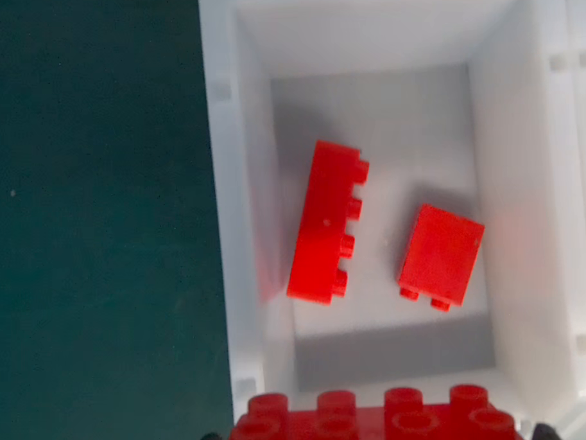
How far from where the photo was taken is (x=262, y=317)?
0.15 m

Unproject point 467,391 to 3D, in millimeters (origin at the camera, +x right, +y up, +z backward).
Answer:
(40, -36, -93)

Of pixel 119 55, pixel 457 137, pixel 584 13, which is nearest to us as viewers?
pixel 584 13

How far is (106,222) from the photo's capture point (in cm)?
23.1

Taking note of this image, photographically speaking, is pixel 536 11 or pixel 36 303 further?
pixel 36 303

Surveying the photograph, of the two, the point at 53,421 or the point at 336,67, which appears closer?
the point at 336,67

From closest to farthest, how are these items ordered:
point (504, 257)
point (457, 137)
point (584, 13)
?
point (584, 13)
point (504, 257)
point (457, 137)

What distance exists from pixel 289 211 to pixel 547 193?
120 millimetres

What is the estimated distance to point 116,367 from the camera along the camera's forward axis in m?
0.23

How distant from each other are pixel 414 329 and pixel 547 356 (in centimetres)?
7.2

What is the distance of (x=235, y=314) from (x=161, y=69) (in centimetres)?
13.4

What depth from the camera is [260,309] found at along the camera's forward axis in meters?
0.15

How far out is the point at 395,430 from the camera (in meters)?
0.08

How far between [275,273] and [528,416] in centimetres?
11.7

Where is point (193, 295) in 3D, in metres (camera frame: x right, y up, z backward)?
(-0.046, -0.034, -0.226)

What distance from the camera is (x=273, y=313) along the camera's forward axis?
17.0 centimetres

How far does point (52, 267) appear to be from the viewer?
23.4 cm

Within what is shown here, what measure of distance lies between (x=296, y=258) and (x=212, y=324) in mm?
64

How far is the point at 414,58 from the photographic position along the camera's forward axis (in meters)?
0.20

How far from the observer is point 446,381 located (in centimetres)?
20.3

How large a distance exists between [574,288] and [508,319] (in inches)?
2.18

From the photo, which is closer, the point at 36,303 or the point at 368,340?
the point at 368,340

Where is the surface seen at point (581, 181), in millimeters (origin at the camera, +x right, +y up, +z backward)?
(96, 11, -129)
